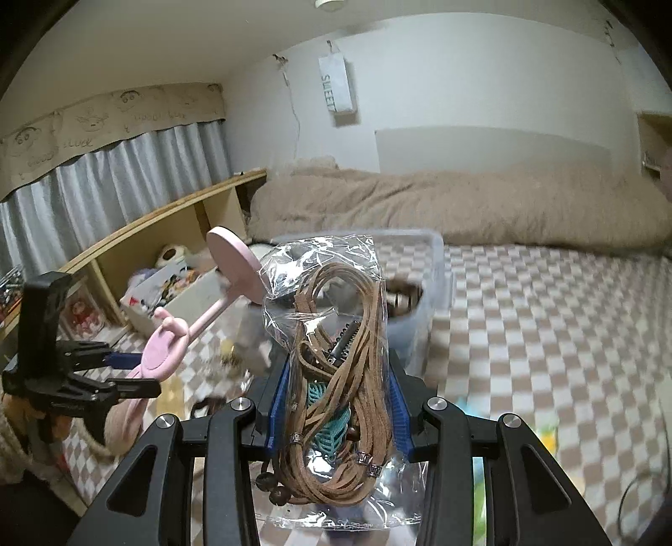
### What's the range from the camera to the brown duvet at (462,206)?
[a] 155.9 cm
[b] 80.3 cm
[b]

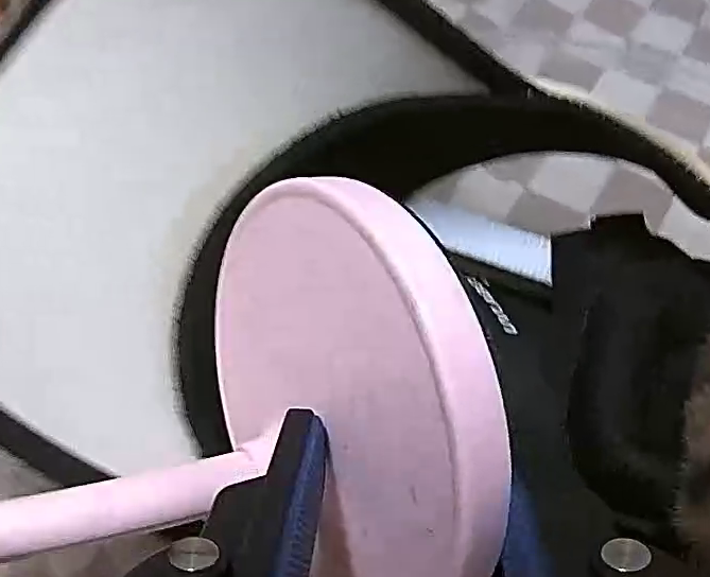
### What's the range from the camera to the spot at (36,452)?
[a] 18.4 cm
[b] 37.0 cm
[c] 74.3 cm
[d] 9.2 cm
[a]

